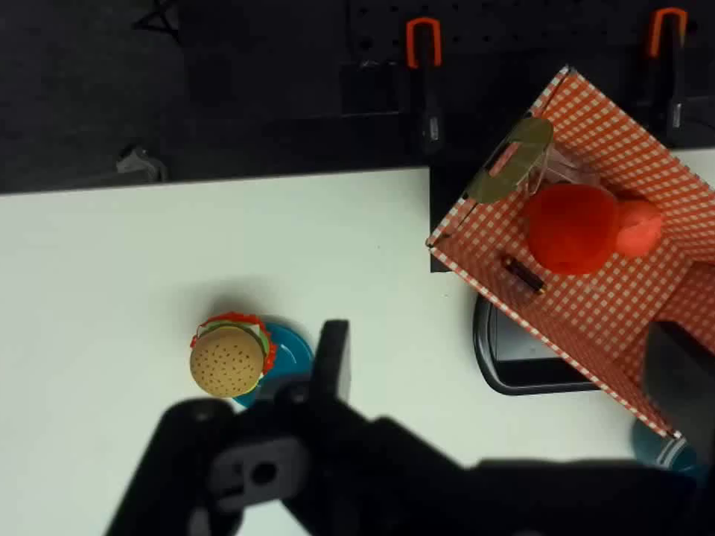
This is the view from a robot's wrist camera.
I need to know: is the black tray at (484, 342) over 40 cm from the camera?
yep
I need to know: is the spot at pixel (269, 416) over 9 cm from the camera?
yep
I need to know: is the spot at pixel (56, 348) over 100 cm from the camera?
nope
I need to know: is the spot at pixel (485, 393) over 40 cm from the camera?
yep
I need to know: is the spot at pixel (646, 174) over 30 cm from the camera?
yep
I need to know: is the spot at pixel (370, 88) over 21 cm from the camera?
yep
